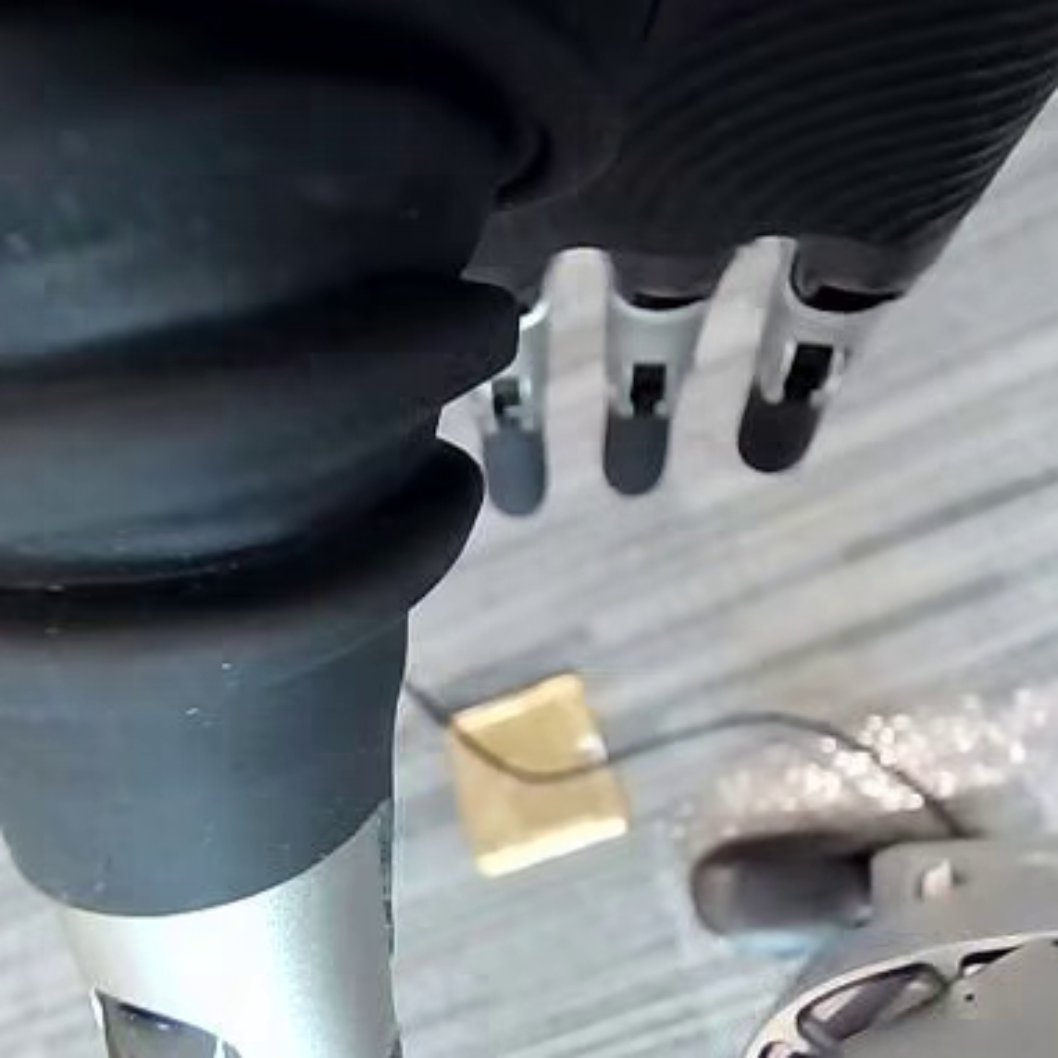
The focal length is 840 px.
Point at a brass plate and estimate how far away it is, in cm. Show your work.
Pixel: (517, 826)
Endpoints: (503, 698), (560, 857)
Size in pixels = √((560 - 503)² + (857 - 698)²) = 169 px
Physical size ≈ 12.0 cm
Distance from the camera = focal length × physical size / size in pixels = 840 × 12.0 / 169 = 59.6 cm
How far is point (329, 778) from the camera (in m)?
0.07
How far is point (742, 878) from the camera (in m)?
0.55
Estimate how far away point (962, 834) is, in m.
0.56
